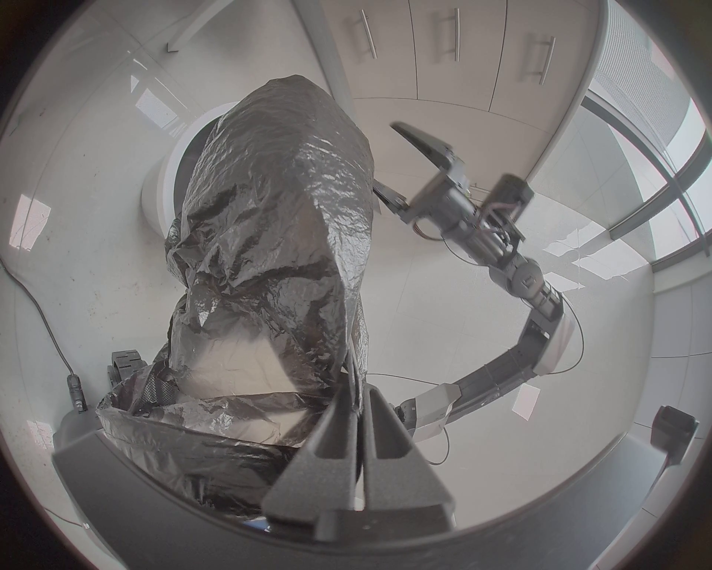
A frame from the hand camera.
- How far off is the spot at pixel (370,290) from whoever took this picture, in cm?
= 114.6
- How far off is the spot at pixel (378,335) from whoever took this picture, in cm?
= 107.1
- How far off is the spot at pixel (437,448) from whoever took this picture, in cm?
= 81.7
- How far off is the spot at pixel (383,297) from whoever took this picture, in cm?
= 111.7
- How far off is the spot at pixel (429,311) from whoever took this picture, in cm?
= 103.8
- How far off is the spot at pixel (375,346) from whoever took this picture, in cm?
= 105.9
